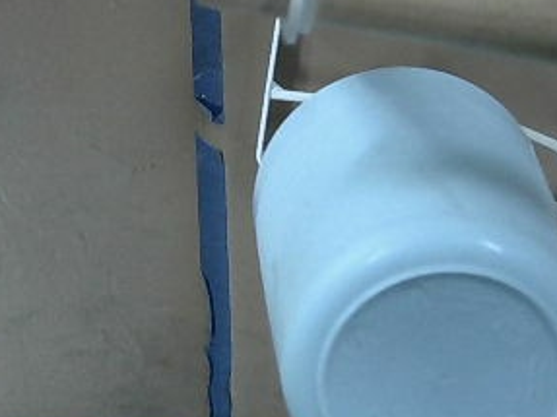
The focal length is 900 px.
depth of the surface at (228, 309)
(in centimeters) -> ~32.9 centimeters
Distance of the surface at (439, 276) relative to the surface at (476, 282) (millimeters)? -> ~6 millimeters
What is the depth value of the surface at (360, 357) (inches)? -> ~6.2 inches
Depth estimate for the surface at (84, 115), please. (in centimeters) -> ~31.2 centimeters
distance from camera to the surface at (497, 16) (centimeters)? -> ~12.7 centimeters
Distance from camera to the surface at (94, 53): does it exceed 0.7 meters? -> No
